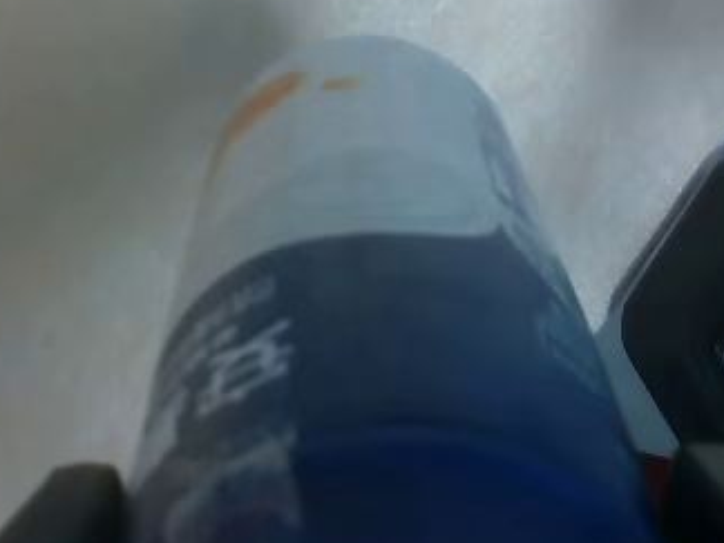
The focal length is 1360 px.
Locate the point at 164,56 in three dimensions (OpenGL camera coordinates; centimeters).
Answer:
(-5.0, 5.5, -34.2)

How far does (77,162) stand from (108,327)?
4.2cm

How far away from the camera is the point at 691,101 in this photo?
1.614 feet

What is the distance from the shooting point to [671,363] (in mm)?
449

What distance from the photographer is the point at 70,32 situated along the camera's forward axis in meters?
0.32

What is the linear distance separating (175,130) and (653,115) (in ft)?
0.66

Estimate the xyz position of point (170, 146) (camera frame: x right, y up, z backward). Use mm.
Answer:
(-49, 32, -346)

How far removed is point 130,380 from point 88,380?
12mm

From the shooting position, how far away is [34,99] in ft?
1.05

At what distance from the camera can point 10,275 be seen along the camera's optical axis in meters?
0.32

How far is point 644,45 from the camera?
0.47m

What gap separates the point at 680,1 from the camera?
485 millimetres

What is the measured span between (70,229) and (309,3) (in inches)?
3.75

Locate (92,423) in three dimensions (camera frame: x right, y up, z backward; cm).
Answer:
(-6.7, -3.8, -33.8)

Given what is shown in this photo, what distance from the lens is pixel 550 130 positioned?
1.454ft

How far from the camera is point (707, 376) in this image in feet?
1.46
